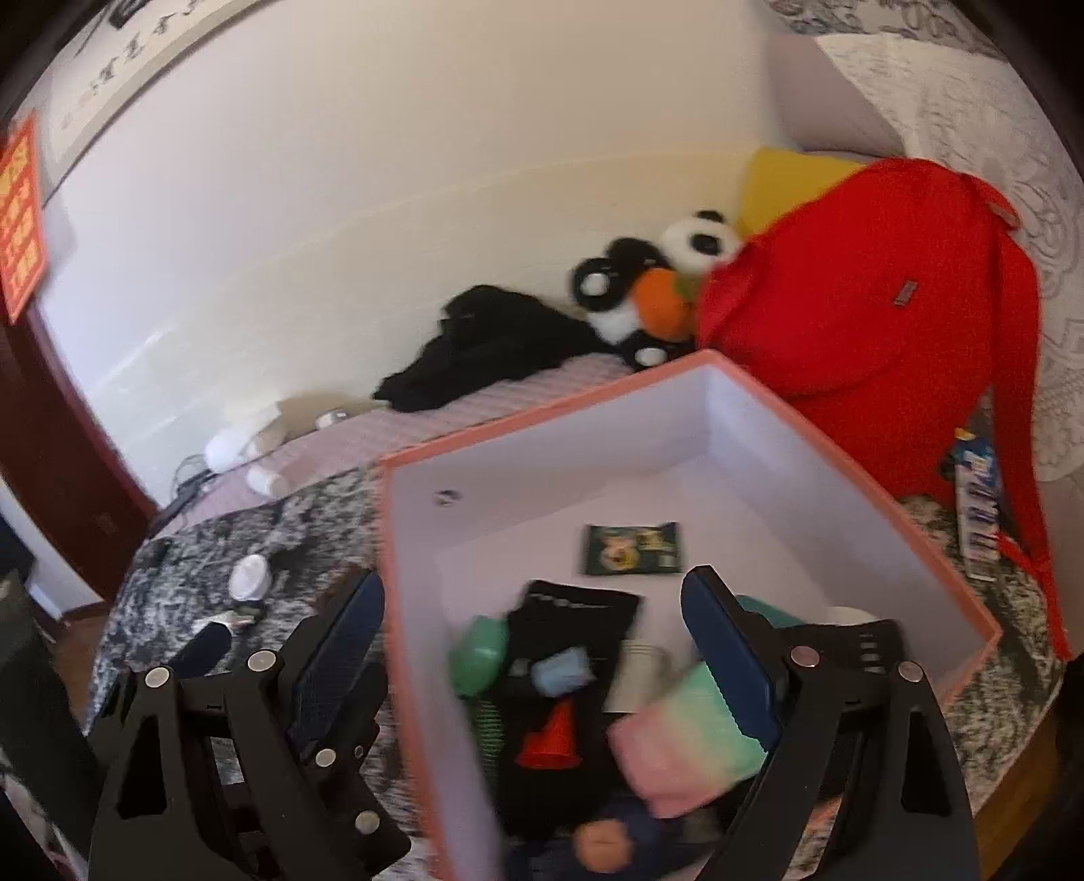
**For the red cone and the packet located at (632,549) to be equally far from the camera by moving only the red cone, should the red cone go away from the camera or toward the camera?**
Away from the camera.

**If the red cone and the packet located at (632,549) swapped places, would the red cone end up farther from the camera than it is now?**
Yes.

